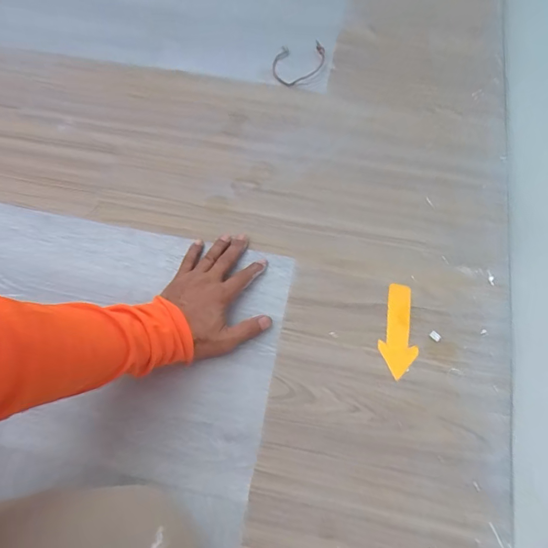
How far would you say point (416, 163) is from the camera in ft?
2.05

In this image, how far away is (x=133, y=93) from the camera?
0.68m

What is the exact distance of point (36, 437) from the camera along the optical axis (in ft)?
1.60

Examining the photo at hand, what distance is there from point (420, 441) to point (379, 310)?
6.38 inches

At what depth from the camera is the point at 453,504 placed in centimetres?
45.8

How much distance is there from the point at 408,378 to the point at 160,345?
29.7cm

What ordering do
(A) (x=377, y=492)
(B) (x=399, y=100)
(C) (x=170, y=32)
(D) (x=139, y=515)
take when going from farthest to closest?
(C) (x=170, y=32)
(B) (x=399, y=100)
(A) (x=377, y=492)
(D) (x=139, y=515)

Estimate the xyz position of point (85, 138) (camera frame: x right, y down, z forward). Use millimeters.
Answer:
(-296, -212, 650)

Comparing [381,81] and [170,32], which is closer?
[381,81]

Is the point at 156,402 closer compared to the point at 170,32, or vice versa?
the point at 156,402

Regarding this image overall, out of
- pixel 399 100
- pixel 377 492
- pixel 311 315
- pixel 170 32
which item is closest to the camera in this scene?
pixel 377 492

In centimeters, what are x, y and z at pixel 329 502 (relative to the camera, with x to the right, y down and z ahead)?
(6.2, 25.5, 46.3)

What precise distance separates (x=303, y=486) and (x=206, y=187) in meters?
0.42

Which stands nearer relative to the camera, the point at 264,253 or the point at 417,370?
the point at 417,370

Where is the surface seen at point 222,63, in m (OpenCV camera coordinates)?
(-0.102, -0.422, 0.831)

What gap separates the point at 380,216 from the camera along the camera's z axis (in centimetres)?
59.9

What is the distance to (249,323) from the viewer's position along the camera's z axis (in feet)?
1.70

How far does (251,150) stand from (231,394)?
0.36m

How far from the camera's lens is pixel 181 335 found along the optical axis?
469 millimetres

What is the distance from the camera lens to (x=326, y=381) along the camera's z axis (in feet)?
1.68

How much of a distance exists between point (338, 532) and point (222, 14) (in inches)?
32.94

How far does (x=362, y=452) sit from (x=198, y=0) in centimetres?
77.4

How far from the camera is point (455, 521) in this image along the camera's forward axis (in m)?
0.45
